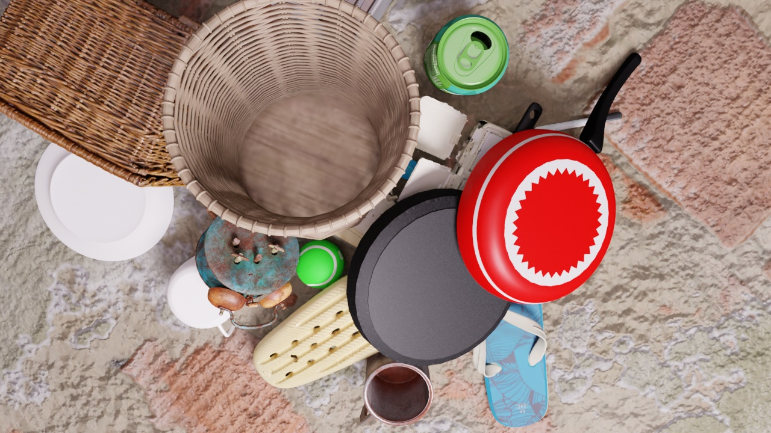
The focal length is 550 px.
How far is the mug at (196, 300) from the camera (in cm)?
74.9
